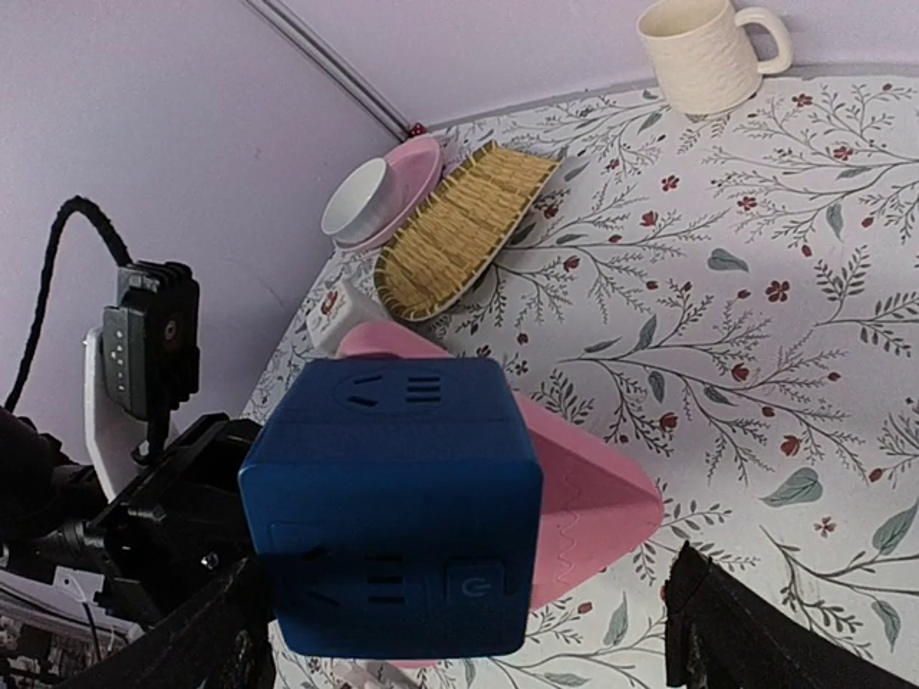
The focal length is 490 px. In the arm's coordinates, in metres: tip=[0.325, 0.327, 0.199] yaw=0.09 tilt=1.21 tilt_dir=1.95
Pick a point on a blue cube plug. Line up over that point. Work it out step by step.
Blue cube plug: at (388, 503)
Where the gripper would land: (468, 592)
Gap right in the image: about 0.001 m
Gap up in the image: about 0.014 m
Image right, in the arm's axes = (cos(yaw), sin(yaw)) = (cos(0.09), sin(0.09)) = (0.996, 0.090)
Image up, in the arm's axes = (-sin(yaw), cos(yaw)) = (-0.090, 0.996)
Move = gap right * image right + gap up * image up = 0.001 * (0.996, 0.090) + 0.014 * (-0.090, 0.996) = (0.000, 0.014) m
Target = tip + move = (0.325, 0.327) + (0.000, 0.014) = (0.325, 0.341) m
Distance to move = sqrt(0.000^2 + 0.014^2) = 0.014 m
Lined up already (within 0.02 m)? 0.014 < 0.02, so yes
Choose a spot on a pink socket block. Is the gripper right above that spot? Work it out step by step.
Pink socket block: at (589, 495)
Where the gripper would land: (468, 592)
Gap right in the image: about 0.004 m
Gap up in the image: about 0.039 m
Image right, in the arm's axes = (cos(yaw), sin(yaw)) = (cos(0.09), sin(0.09)) = (0.996, 0.090)
Image up, in the arm's axes = (-sin(yaw), cos(yaw)) = (-0.090, 0.996)
Move = gap right * image right + gap up * image up = 0.004 * (0.996, 0.090) + 0.039 * (-0.090, 0.996) = (0.000, 0.039) m
Target = tip + move = (0.325, 0.327) + (0.000, 0.039) = (0.325, 0.366) m
Distance to move = sqrt(0.000^2 + 0.039^2) = 0.039 m
Lined up (within 0.02 m)? 0.039 >= 0.02, so no
